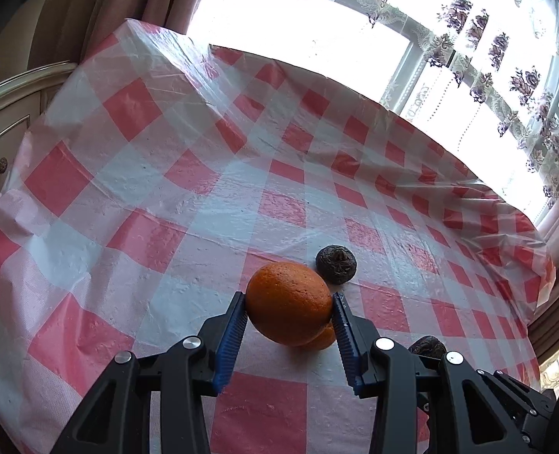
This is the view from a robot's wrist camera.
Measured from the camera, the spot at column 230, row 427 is 9.6 centimeters away.
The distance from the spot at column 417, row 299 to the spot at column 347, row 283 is 10.0 centimeters.
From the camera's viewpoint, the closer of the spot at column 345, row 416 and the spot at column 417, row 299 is the spot at column 345, row 416.
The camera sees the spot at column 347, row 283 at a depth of 21.9 centimeters.
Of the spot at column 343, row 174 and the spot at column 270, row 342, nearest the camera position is the spot at column 270, row 342.
